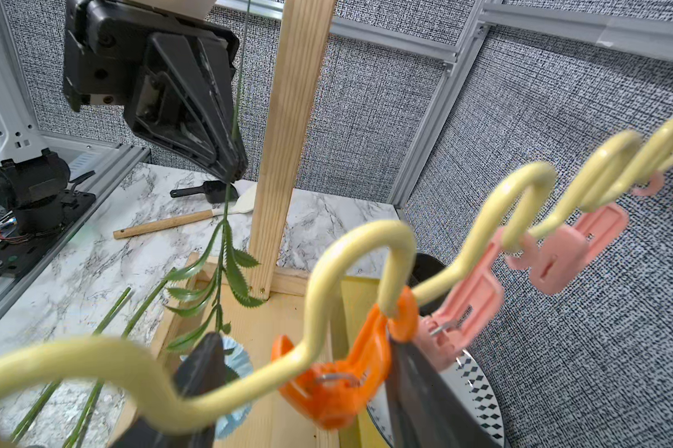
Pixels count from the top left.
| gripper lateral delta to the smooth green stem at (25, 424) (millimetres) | left: 311 |
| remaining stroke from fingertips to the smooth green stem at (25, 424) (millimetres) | 107 |
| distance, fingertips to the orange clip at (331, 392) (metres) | 0.017 |
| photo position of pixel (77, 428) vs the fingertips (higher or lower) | lower |
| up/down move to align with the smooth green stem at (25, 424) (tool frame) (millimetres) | down: 272 |
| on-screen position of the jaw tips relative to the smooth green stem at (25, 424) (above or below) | above |
